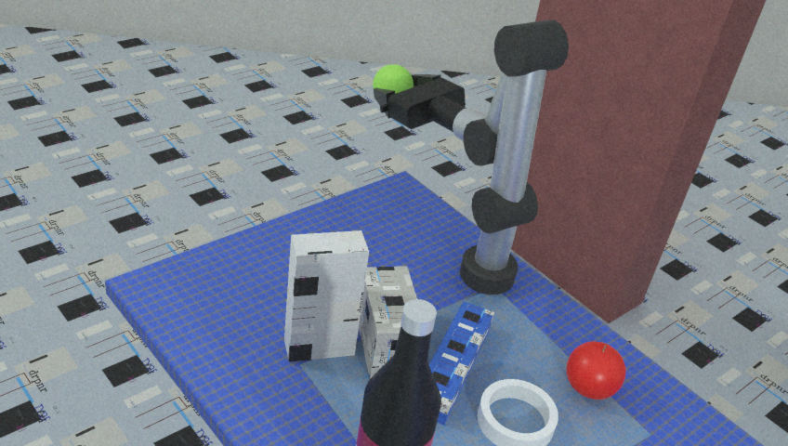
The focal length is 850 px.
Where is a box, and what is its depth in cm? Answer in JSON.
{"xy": [324, 295], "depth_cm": 103.6}
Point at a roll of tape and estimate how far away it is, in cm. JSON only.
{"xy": [522, 394], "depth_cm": 108.6}
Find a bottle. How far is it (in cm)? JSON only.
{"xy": [403, 387], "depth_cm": 78.8}
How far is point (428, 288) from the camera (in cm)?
124.5
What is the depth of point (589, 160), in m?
2.38
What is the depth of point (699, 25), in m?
1.99
